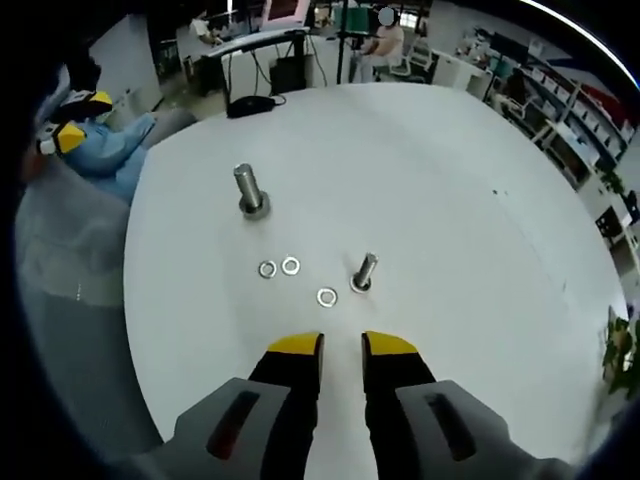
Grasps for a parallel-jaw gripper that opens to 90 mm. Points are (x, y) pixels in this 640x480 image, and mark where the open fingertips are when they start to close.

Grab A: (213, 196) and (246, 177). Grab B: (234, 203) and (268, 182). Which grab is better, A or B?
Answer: B

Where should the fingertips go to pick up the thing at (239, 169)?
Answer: [[232, 198], [267, 184]]

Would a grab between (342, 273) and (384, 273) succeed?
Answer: Yes

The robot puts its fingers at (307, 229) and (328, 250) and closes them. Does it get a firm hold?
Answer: No

